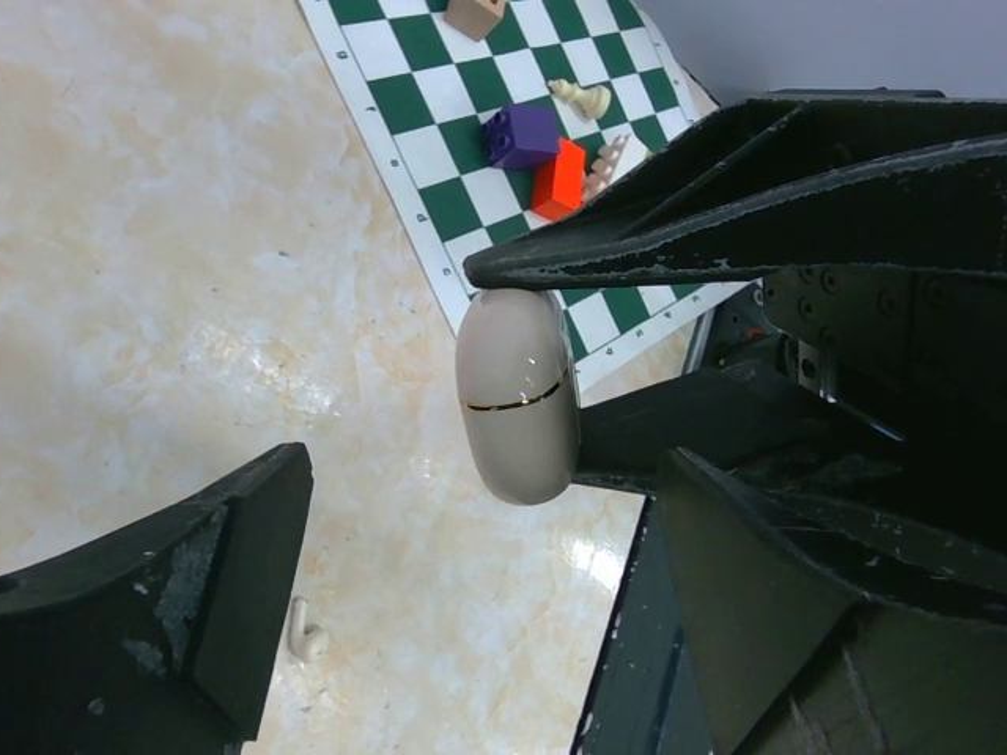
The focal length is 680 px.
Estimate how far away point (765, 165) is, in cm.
14.4
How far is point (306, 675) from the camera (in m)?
0.349
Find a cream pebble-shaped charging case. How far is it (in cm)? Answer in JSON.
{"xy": [515, 362], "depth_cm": 13.1}
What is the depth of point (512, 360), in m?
0.131
